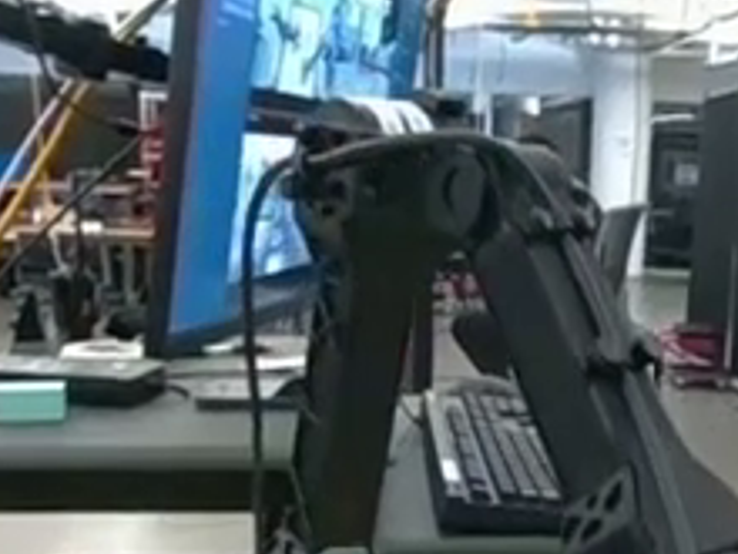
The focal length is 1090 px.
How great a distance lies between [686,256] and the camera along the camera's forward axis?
5466 mm

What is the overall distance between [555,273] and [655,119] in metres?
5.024

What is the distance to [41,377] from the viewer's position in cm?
103.6

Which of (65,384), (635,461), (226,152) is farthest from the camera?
(65,384)

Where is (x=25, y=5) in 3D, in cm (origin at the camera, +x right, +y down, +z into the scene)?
(-28.8, -22.7, 99.8)

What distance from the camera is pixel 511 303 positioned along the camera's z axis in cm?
42.3

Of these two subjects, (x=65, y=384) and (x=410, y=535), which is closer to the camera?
(x=410, y=535)

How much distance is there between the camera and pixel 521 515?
909mm

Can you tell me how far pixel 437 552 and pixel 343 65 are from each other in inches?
20.38

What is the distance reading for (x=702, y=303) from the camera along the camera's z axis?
5.463 m

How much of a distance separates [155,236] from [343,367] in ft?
1.124

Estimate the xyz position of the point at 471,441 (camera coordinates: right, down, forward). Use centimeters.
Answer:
(10.6, 16.8, 109.8)

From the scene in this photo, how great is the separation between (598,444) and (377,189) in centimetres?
15.6

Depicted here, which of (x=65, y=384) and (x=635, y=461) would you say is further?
(x=65, y=384)

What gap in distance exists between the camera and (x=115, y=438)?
936mm

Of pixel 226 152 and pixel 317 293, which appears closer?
pixel 317 293

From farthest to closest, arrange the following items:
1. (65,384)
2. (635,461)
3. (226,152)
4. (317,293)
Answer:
(65,384), (226,152), (317,293), (635,461)

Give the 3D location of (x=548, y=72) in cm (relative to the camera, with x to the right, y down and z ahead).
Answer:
(86.7, -96.5, 525.2)

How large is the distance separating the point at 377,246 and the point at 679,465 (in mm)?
176

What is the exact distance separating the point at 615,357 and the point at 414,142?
12.7 centimetres

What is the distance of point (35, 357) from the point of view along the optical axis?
1.126 meters

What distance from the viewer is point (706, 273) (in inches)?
213.37

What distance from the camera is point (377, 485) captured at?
56.1 centimetres
